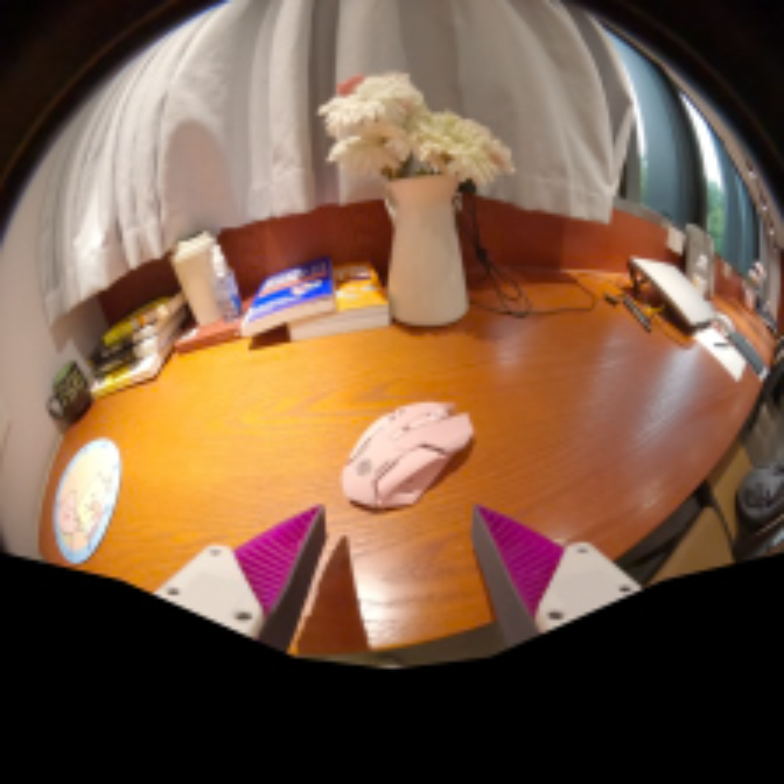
(1) The mouse at pixel column 404, row 449 less wide than 48 millimeters?
Solution: No
(2) What's the z-distance of the mouse at pixel column 404, row 449 from the camera?
Solution: 229 millimeters
